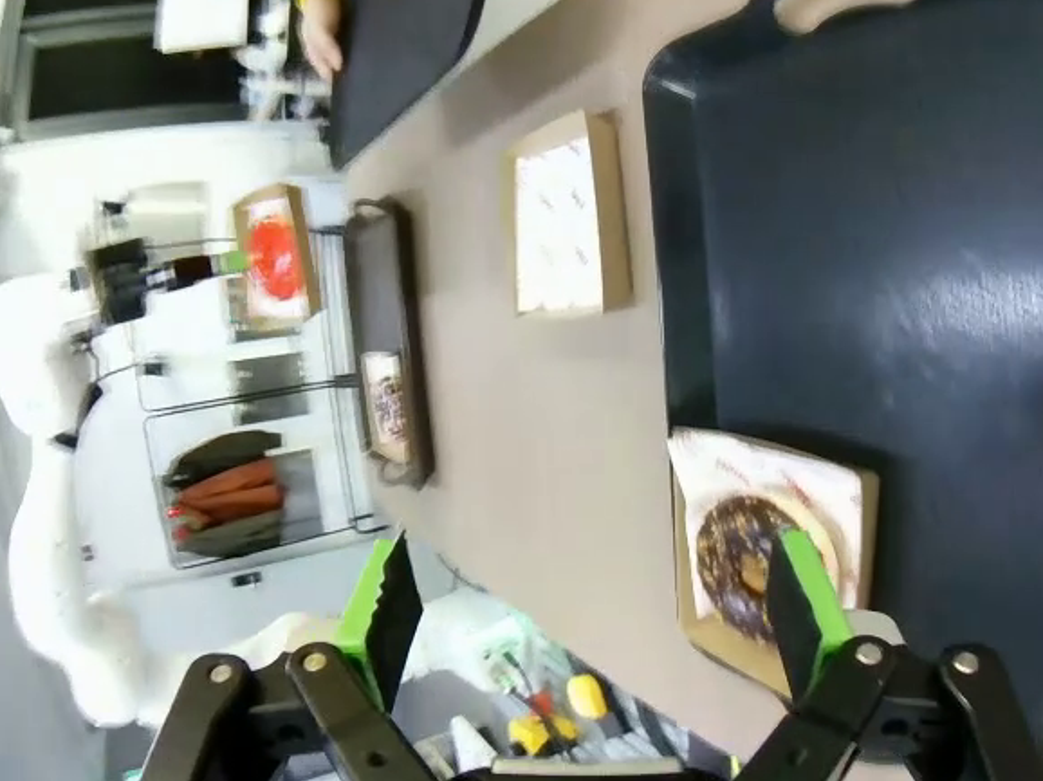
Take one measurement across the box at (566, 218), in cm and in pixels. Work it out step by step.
Real size ≈ 15.1 cm
Edge pixels: (558, 119), (575, 315)
Size in the image = sqrt((575 - 558)^2 + (315 - 119)^2) = 197 px
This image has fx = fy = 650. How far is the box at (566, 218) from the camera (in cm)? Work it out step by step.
Distance from the camera = focal length * real size / size in the image = 650 * 15.1 / 197 = 49.8 cm
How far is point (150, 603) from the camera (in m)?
3.387
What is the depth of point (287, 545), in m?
3.928
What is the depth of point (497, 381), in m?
0.659
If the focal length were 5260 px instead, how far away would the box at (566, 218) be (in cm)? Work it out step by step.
Distance from the camera = focal length * real size / size in the image = 5260 * 15.1 / 197 = 403.2 cm
